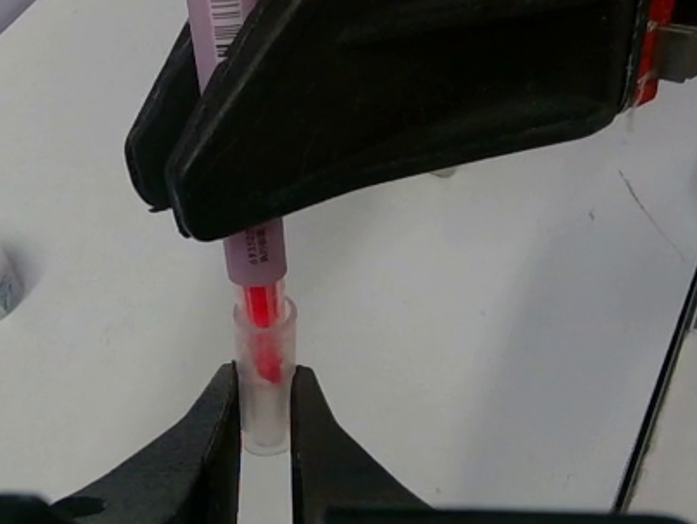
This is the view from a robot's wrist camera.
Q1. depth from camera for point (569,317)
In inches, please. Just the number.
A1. 21.6

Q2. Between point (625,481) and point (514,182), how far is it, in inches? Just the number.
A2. 10.3

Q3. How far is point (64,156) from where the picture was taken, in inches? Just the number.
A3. 24.0

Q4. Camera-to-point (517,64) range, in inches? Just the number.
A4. 4.9

